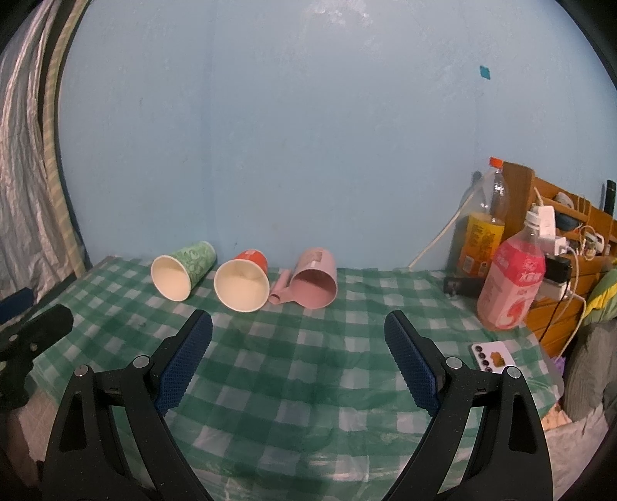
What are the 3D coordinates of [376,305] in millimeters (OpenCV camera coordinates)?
(129, 94, 379)

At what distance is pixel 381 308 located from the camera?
37.3cm

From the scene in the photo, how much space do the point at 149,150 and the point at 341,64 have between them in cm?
42.8

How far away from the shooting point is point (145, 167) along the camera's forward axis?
42.7 cm

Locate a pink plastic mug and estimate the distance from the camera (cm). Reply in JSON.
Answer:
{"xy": [314, 283], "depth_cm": 41.0}

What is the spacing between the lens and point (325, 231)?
1.537 ft

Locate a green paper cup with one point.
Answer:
(182, 274)

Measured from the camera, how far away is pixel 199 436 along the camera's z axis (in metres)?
0.169

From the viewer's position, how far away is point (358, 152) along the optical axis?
399 mm

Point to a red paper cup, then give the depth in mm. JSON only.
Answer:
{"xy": [242, 280], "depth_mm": 377}

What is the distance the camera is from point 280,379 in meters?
0.250

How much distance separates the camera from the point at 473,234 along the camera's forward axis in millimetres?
379

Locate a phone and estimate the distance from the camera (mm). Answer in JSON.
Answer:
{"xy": [492, 356], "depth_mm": 235}

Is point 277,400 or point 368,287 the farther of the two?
point 368,287

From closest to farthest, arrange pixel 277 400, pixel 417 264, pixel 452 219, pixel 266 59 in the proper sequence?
pixel 277 400 < pixel 266 59 < pixel 452 219 < pixel 417 264

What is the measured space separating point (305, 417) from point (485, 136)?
58.9cm

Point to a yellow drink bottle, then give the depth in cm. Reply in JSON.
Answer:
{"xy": [481, 227], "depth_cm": 36.0}

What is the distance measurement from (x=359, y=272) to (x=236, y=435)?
1.255 ft

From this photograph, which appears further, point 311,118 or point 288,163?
point 288,163

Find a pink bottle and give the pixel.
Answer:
(511, 281)

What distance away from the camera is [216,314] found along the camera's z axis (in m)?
0.354

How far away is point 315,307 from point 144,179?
1.509ft

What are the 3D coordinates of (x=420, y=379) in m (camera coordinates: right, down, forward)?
(0.044, 0.047, 0.070)
